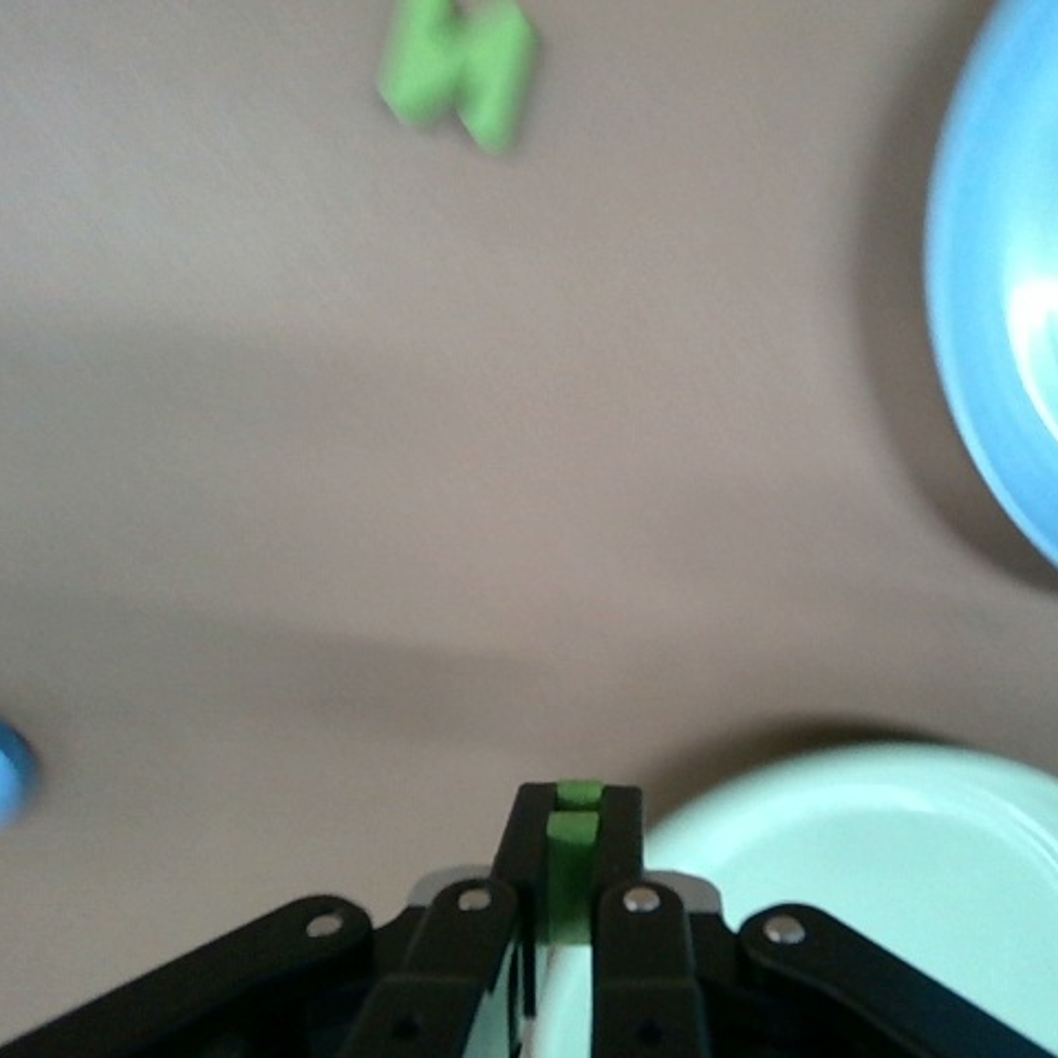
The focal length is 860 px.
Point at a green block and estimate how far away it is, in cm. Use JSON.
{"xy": [452, 60], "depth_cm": 20.4}
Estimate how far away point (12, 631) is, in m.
0.24
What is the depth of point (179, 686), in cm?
24.2
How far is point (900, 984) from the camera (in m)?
0.10
